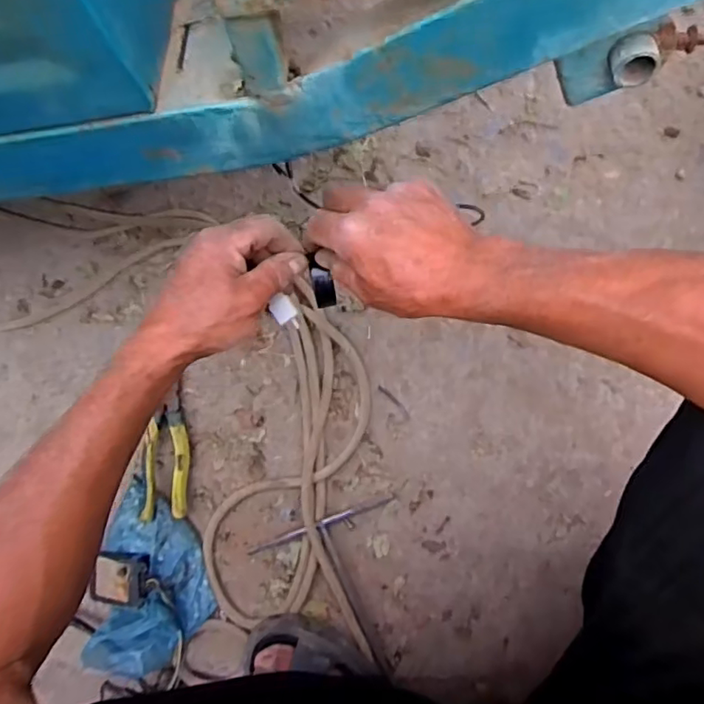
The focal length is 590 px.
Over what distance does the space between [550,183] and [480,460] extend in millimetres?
336

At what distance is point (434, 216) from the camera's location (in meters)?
0.385

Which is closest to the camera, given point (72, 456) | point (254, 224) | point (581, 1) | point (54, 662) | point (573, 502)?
point (581, 1)

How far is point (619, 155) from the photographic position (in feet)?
2.303

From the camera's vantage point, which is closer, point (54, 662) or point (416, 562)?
point (416, 562)

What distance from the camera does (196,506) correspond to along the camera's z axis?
0.716 m

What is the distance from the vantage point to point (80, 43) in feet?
0.920

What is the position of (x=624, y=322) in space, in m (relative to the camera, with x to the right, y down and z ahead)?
(0.139, -0.015, 0.300)

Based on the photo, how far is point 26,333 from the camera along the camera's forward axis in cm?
78.2

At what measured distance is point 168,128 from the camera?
0.325 metres

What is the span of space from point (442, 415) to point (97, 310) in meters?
0.462

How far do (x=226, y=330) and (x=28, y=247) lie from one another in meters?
0.517

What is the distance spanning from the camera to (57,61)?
0.295m

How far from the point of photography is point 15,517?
13.82 inches

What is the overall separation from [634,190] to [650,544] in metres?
0.478

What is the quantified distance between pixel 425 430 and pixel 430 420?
1.3cm

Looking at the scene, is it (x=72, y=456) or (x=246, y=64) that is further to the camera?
(x=72, y=456)

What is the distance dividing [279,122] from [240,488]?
501 millimetres

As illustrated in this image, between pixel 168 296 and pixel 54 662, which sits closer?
pixel 168 296

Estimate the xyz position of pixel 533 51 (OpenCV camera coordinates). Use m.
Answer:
(0.083, -0.139, 0.272)

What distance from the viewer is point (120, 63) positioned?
0.288 m

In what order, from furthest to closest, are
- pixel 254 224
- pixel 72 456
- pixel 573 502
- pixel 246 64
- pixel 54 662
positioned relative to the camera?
pixel 54 662 > pixel 573 502 > pixel 254 224 > pixel 72 456 > pixel 246 64

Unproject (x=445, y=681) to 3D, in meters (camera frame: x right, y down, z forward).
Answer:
(0.106, 0.373, 0.667)
